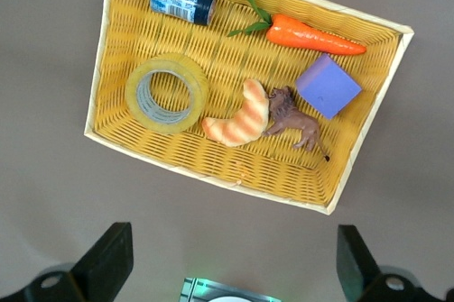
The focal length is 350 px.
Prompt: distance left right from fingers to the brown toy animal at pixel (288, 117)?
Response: right 5.4 cm

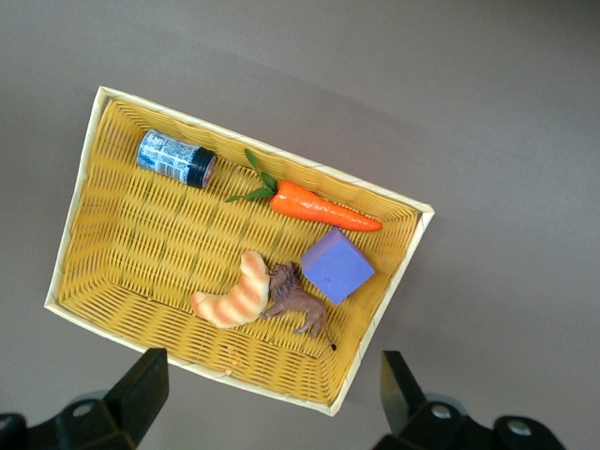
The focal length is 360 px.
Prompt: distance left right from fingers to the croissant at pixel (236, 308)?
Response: left 7.0 cm

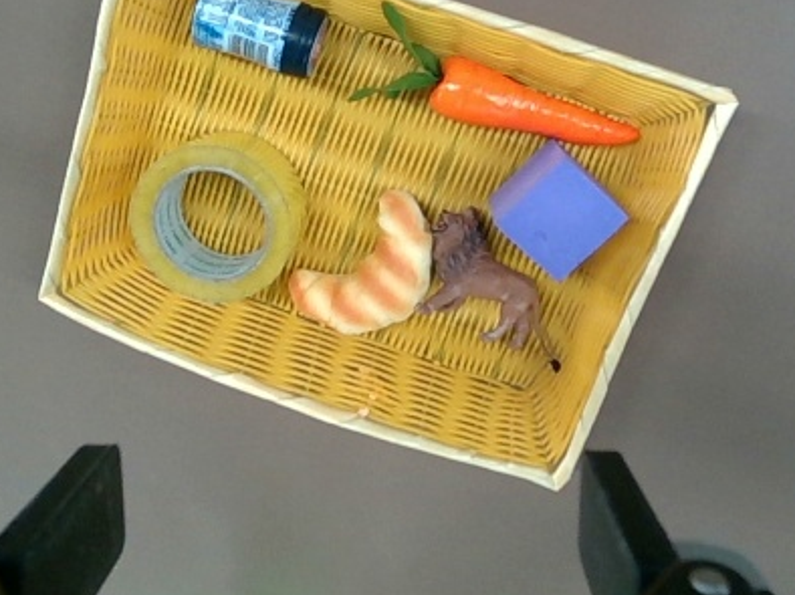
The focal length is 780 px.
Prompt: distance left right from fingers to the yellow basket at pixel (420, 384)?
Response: right 2.2 cm

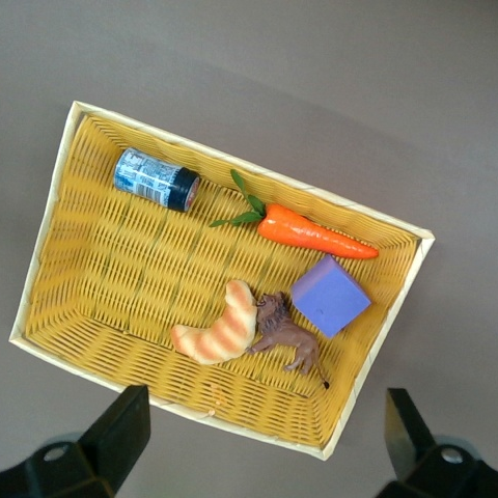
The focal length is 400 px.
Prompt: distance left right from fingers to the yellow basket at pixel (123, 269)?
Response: left 20.0 cm

